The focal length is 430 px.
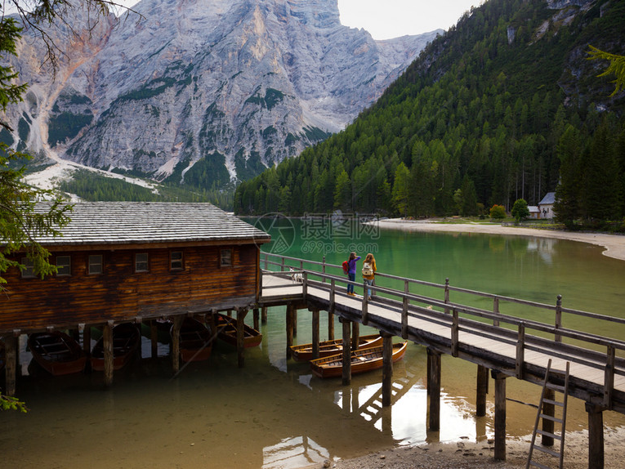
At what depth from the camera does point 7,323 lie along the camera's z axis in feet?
50.7

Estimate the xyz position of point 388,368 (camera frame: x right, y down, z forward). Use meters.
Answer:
(2.79, 4.93, 15.81)

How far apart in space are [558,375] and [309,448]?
7236 millimetres

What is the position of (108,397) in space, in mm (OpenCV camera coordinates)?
(-7795, 6223, 16551)

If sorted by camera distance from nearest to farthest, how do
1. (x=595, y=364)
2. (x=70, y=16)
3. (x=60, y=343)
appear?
(x=70, y=16)
(x=595, y=364)
(x=60, y=343)

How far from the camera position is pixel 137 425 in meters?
14.4

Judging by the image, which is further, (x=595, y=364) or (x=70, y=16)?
(x=595, y=364)

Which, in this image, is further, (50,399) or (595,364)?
(50,399)

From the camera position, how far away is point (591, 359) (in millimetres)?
11198

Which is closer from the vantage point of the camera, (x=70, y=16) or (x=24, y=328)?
(x=70, y=16)

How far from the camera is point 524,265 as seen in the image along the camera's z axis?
48.6 meters

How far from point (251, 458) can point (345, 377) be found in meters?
6.31

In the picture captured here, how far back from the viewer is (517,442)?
1274cm

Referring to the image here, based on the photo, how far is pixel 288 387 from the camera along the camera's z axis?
17682 mm

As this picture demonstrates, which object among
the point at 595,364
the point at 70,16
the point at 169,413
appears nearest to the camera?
the point at 70,16

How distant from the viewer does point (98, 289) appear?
55.4ft

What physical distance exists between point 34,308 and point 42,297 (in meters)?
0.44

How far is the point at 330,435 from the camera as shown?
13.8 metres

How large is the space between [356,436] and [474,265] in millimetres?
39674

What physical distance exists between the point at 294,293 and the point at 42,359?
11076 mm

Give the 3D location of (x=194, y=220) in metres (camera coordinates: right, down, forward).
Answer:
(-5.41, -0.65, 19.78)

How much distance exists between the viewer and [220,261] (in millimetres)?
18918

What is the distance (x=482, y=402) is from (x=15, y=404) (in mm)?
13380
